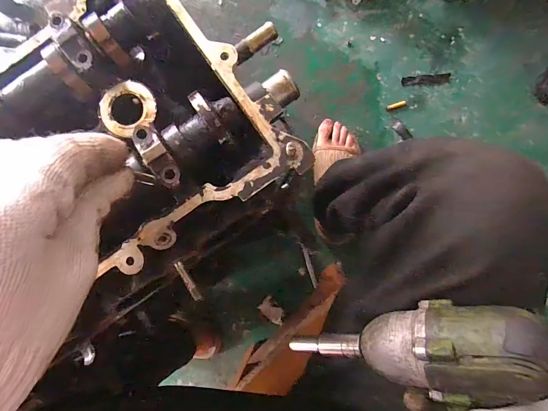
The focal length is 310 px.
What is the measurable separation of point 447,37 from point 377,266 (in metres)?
0.630

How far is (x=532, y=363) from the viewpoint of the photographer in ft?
0.640

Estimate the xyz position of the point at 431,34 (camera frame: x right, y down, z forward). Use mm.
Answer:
(346, -375, 693)

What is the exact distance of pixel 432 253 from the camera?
0.269 metres

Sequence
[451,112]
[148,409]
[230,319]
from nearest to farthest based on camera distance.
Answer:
1. [148,409]
2. [451,112]
3. [230,319]

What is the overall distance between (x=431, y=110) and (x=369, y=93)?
14.1cm

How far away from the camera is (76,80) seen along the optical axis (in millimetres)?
228

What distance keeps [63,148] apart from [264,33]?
254 mm

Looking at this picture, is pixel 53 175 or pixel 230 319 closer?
pixel 53 175

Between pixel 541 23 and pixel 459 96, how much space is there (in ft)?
0.680

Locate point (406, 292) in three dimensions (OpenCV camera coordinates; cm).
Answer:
(12.1, 8.0, 28.9)

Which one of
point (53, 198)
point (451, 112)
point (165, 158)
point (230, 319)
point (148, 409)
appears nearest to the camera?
point (53, 198)

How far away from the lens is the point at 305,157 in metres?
0.224

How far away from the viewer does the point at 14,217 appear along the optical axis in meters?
0.110

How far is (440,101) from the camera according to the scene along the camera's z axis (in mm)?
691

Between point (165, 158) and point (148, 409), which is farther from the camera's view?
point (148, 409)

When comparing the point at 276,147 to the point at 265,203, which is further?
the point at 265,203

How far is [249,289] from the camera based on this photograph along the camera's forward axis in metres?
0.774

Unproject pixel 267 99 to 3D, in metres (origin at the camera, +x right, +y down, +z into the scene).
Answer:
(-0.004, -0.077, 0.228)

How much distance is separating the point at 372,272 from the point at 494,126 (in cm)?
62.6

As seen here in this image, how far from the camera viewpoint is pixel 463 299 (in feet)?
0.799

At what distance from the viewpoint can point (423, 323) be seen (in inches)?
9.41

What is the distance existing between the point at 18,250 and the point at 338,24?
78.8 centimetres
